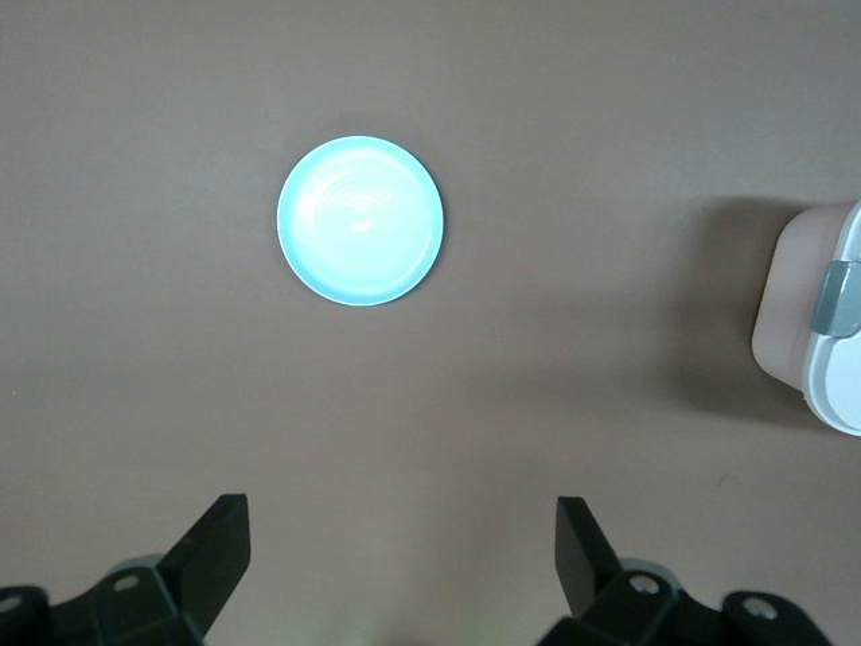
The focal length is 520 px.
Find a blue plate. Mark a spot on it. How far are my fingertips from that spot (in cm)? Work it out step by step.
Where the fingertips would meet: pixel (402, 526), depth ≈ 16.4 cm
Blue plate: pixel (359, 205), depth ≈ 58.2 cm
Ahead = object depth − fingertip depth = 58.2 − 16.4 = 41.8 cm
Right of the fingertips ≈ -7.3 cm
Down from the fingertips ≈ -20.0 cm
Distance = √(ahead² + right² + down²) = √(41.8² + (-7.3)² + (-20.0)²) = 46.9 cm
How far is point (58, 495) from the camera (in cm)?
66.0
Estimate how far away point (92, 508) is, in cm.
66.2
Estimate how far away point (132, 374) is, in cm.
63.0
